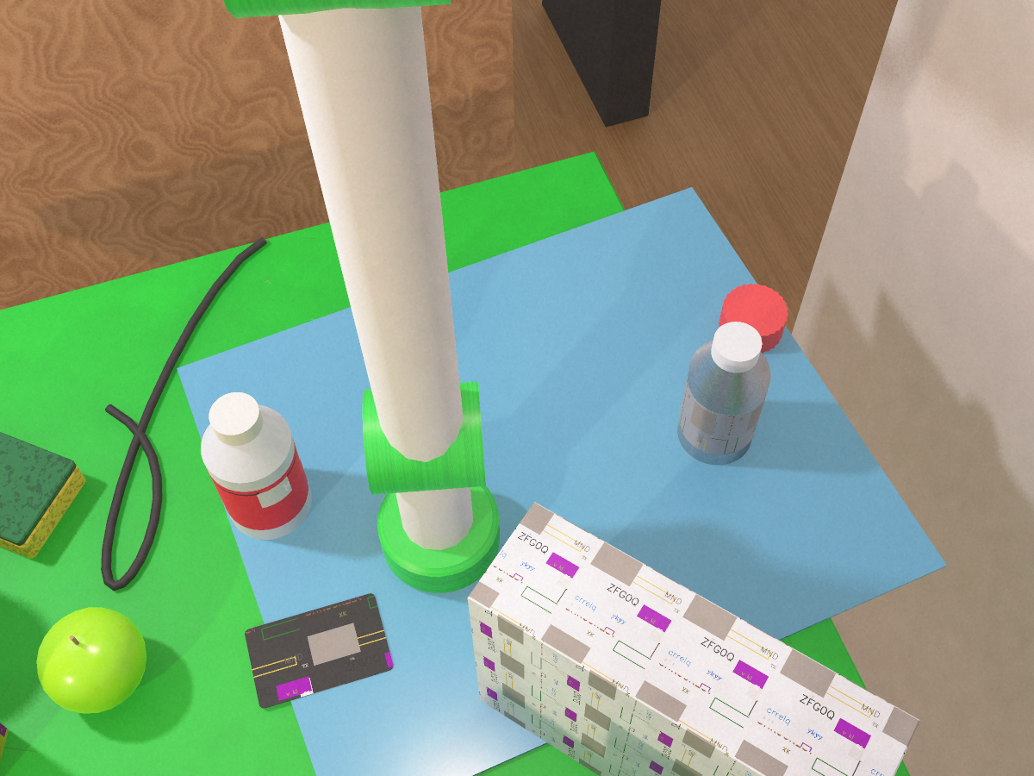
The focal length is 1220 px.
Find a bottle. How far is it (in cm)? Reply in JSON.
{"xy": [255, 467], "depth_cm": 74.4}
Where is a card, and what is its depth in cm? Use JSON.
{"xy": [318, 650], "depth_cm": 77.4}
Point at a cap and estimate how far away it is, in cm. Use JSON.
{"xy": [756, 312], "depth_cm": 88.1}
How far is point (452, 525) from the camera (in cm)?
74.9
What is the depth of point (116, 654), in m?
0.726
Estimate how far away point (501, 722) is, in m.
0.750
